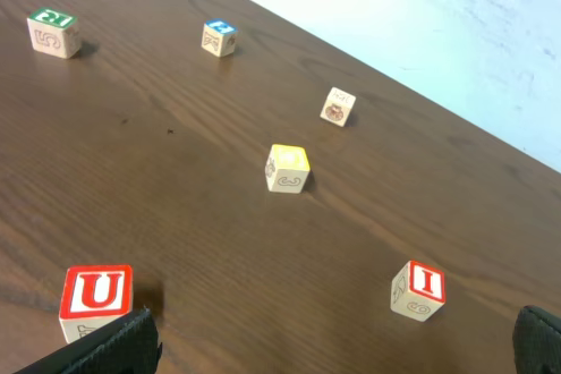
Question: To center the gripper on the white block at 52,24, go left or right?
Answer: left

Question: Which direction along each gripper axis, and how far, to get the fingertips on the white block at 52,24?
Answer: 9.9 inches to the left, 3.2 inches up and 11.5 inches forward

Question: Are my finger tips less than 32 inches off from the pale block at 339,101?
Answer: Yes

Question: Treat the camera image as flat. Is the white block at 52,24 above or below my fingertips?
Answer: Above

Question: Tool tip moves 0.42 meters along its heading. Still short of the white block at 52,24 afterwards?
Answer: No

